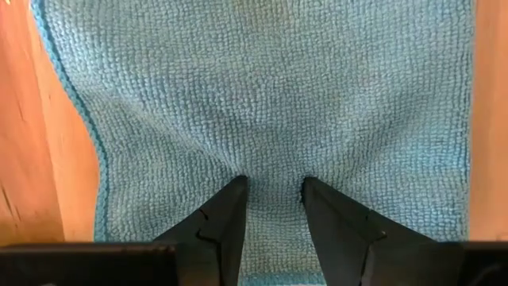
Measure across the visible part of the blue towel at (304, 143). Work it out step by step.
True size: about 15.0 cm
Opposite edges: (94, 143), (469, 143)
Apparent size = 469 - 94 = 375 px
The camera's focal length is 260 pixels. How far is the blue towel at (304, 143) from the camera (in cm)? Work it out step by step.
Distance from the camera = focal length * true size / apparent size = 260 * 15.0 / 375 = 10.4 cm
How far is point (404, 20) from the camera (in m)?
0.094
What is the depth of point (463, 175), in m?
0.103
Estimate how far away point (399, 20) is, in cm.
9.4
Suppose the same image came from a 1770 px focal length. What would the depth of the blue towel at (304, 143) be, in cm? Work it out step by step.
Distance from the camera = focal length * true size / apparent size = 1770 * 15.0 / 375 = 70.8 cm
